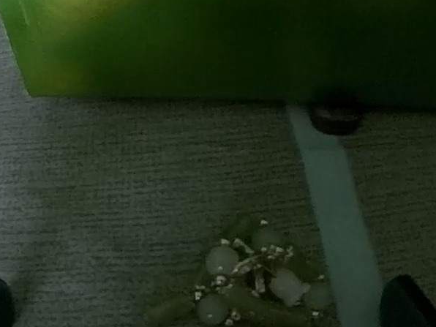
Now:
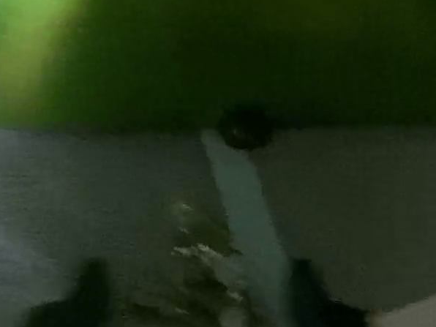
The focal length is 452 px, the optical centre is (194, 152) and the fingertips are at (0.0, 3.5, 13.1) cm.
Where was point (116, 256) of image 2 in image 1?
[184, 247]
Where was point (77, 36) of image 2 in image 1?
out of view
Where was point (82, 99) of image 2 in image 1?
[149, 65]
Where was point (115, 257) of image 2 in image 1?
[183, 248]
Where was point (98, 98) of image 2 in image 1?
[167, 65]
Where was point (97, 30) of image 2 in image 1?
out of view
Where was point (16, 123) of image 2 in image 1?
[77, 90]
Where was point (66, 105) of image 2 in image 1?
[131, 72]
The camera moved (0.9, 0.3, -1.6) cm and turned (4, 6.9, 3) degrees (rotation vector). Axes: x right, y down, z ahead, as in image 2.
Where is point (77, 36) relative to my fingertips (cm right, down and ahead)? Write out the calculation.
Match in image 1: out of view, so can't triangulate
Depth by eye ≈ 13.6 cm
Right of the camera ≈ -3.7 cm
Down from the camera ≈ -3.6 cm
Offset = (right, down, depth) - fingertips = (-3.7, -3.6, 13.6) - (0.0, 3.5, 13.1) = (-3.7, -7.1, 0.5) cm
Between the fingers? no
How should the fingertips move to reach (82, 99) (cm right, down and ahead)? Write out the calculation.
Match in image 1: (149, 65)
Lens distortion: too large to triangulate
Depth by eye ≈ 15.6 cm
Right of the camera ≈ -4.0 cm
Down from the camera ≈ -1.9 cm
Offset = (right, down, depth) - fingertips = (-4.0, -1.9, 15.6) - (0.0, 3.5, 13.1) = (-4.0, -5.4, 2.5) cm
Between the fingers? no
